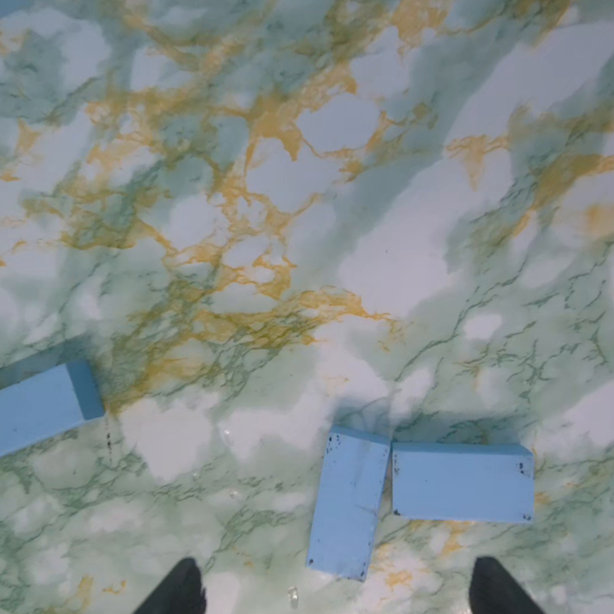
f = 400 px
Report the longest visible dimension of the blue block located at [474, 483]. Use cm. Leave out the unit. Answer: 6.0
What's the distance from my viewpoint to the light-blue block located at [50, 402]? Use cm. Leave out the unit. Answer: 19.4
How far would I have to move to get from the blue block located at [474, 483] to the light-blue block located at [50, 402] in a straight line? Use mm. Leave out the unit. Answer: 201
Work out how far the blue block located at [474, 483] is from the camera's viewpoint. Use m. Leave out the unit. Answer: 0.176
